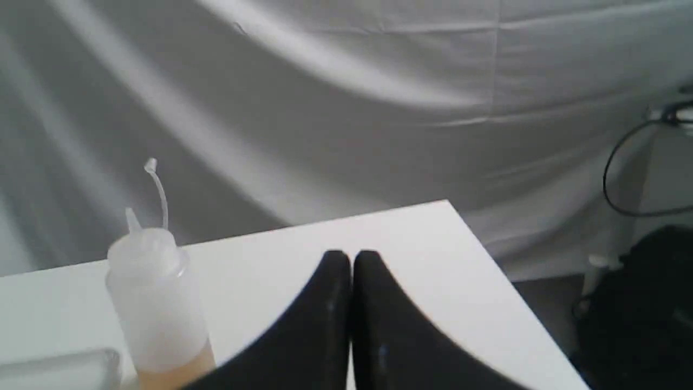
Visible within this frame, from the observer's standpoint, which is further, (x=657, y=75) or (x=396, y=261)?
(x=657, y=75)

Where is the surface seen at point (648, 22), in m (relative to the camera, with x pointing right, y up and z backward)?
(0.610, 0.326, -0.984)

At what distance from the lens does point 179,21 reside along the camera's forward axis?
0.799 meters

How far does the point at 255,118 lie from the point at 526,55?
0.550 meters

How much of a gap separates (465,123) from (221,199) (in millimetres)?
532

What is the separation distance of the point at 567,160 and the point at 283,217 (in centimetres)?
68.3

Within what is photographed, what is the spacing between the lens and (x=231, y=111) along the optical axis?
0.894 metres

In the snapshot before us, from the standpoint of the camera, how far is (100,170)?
893 mm

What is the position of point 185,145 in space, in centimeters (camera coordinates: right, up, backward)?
(-29.8, 7.0, -89.7)

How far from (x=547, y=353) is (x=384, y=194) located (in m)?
0.590

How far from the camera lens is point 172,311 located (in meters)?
0.421

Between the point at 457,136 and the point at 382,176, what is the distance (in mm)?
183

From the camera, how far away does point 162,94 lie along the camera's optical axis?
0.848 metres

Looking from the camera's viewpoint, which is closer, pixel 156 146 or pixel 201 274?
pixel 201 274

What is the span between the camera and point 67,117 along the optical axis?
2.748ft

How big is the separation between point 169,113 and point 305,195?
31.5 cm

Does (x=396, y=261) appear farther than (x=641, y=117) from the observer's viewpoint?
No

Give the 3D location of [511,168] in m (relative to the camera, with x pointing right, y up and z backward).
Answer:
(0.382, 0.034, -1.128)

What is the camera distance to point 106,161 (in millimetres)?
888

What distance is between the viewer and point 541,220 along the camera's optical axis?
123.6cm

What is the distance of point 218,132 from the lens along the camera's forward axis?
910 mm
